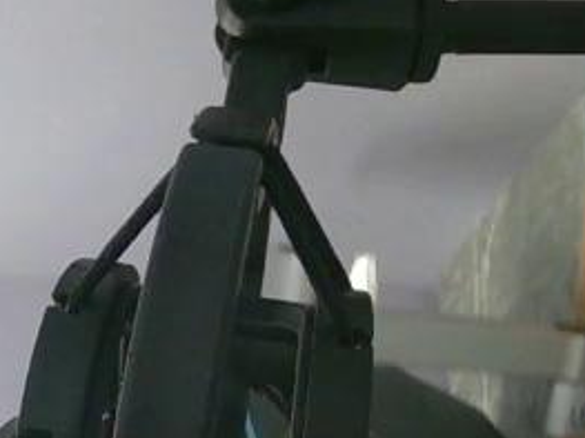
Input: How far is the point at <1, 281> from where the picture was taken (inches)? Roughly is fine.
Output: 39
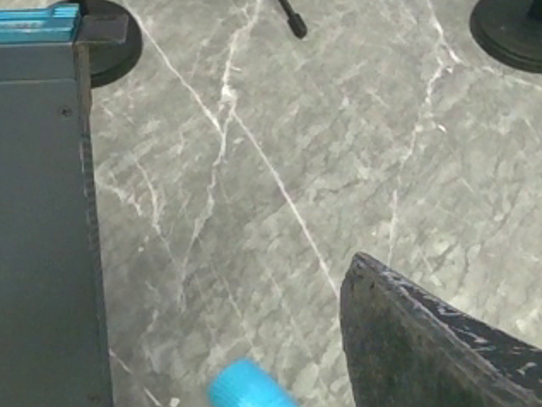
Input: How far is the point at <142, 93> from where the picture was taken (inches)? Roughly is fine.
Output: 25
